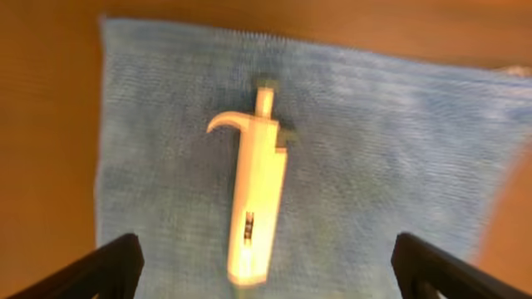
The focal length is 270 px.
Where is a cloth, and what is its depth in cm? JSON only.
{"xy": [411, 128], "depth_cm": 19.5}
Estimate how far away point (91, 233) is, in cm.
23.3
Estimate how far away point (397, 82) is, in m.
0.188
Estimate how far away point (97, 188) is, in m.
0.223
